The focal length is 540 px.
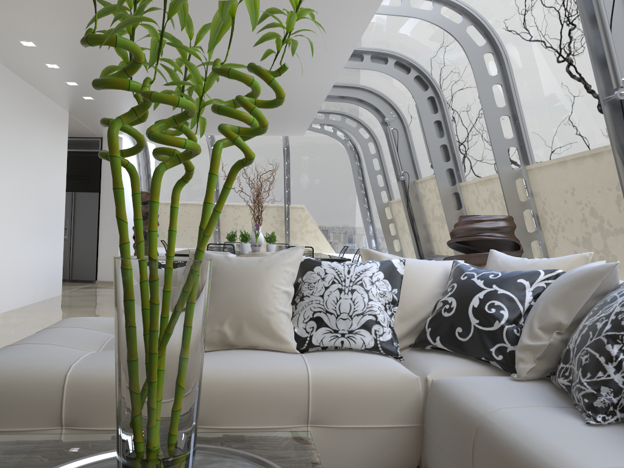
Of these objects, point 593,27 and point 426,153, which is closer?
point 593,27

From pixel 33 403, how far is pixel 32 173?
6.10m

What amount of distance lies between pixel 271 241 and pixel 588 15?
5783 mm

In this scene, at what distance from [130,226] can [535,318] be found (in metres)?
10.2

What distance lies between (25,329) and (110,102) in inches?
148

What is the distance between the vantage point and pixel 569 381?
5.90 ft

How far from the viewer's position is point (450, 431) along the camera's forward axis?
188 centimetres

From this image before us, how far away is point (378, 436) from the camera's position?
2.13 metres

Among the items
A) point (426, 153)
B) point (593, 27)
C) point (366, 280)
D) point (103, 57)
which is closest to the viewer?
point (366, 280)

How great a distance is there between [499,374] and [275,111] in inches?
253

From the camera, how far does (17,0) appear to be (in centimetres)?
450

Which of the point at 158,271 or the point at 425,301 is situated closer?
the point at 158,271

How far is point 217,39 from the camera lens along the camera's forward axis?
4.21 feet

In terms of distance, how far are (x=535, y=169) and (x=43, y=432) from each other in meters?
4.28

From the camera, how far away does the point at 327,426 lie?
2111 millimetres

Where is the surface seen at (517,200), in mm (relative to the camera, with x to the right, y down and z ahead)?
(1889, -305, 4964)

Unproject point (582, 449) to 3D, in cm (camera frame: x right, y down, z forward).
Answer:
(69, 55, 138)

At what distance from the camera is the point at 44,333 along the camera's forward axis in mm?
2659

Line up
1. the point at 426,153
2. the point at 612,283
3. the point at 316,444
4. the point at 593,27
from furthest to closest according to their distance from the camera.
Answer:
the point at 426,153 → the point at 593,27 → the point at 316,444 → the point at 612,283

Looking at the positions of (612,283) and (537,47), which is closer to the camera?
(612,283)

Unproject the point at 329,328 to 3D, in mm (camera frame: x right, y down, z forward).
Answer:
(82, 433, 2469)

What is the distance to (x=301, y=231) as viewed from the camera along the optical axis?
11.6 meters

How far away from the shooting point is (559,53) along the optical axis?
4.18 meters
